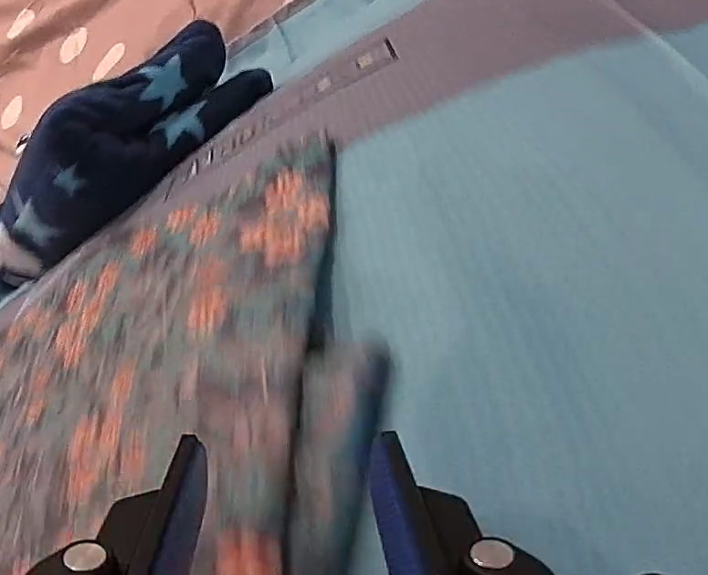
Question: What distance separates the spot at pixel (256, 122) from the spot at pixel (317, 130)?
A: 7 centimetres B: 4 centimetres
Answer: A: 7 centimetres

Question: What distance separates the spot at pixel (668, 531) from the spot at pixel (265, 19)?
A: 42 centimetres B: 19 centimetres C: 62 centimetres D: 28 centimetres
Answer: C: 62 centimetres

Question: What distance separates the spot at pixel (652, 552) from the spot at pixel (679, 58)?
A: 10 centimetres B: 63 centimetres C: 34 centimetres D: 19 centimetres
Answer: D: 19 centimetres

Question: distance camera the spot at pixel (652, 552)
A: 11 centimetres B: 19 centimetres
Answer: A: 11 centimetres

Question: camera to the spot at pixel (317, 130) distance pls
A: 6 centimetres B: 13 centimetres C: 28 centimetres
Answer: C: 28 centimetres

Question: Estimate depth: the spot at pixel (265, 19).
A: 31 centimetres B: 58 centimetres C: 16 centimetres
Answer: B: 58 centimetres

